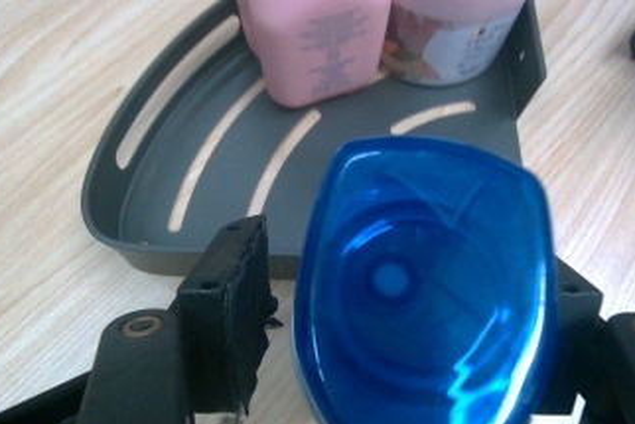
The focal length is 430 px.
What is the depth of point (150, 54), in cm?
27.0
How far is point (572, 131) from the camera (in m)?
0.256
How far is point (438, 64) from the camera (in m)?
0.242
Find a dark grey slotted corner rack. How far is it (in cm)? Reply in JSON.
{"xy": [127, 194], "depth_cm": 22.9}
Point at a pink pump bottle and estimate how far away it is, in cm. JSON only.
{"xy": [316, 38], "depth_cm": 20.2}
